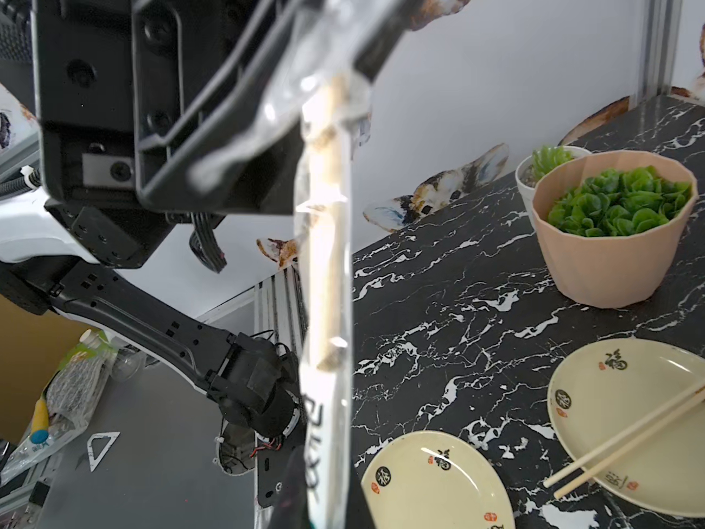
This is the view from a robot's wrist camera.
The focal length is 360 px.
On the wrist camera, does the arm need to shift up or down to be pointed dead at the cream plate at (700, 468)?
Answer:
Down
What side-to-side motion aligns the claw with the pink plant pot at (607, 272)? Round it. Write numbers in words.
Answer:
Twenty-eight centimetres right
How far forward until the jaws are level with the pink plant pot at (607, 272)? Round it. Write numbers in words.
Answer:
Twenty-six centimetres
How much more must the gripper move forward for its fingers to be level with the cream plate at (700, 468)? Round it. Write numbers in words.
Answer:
Thirteen centimetres
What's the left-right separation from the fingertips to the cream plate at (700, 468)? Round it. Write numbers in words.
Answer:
Thirty centimetres right
